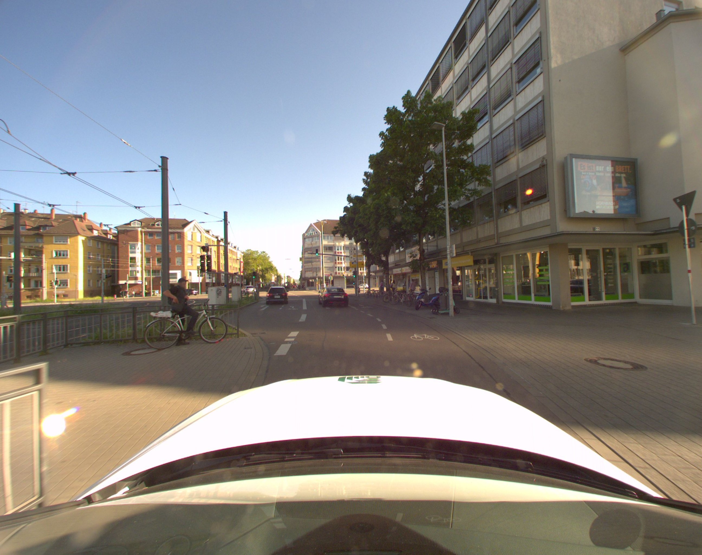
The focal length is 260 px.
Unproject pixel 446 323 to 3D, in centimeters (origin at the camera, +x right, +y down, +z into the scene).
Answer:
(322, 169, 936)

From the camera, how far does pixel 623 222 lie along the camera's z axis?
1270 cm

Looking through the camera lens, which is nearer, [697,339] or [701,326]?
[697,339]

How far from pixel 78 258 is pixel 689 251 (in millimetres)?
92710

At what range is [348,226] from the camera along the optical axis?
22750 millimetres

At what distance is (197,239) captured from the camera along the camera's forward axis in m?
71.3

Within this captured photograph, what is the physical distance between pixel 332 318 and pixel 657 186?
52.4 feet

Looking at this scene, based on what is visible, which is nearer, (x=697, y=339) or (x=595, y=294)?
(x=697, y=339)

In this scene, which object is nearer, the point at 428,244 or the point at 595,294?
the point at 595,294

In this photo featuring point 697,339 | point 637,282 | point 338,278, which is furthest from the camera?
point 338,278

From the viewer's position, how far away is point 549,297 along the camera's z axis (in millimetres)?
12544

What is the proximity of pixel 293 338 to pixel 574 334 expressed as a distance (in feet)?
25.2

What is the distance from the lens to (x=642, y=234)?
35.2 feet

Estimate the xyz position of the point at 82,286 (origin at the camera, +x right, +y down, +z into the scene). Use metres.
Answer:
(-64.15, 2.43, 61.64)

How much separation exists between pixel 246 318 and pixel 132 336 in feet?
19.1

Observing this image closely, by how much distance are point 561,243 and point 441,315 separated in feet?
20.9

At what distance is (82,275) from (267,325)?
79.7m

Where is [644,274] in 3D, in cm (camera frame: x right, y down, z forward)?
(1392, -9, 1268)

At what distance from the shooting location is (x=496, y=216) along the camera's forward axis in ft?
51.6

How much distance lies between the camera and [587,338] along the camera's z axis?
6575 mm

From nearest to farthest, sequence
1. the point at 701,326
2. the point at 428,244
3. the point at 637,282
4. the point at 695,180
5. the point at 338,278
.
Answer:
the point at 701,326 → the point at 695,180 → the point at 637,282 → the point at 428,244 → the point at 338,278

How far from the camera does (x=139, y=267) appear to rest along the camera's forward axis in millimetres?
64970

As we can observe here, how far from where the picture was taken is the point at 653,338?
641cm
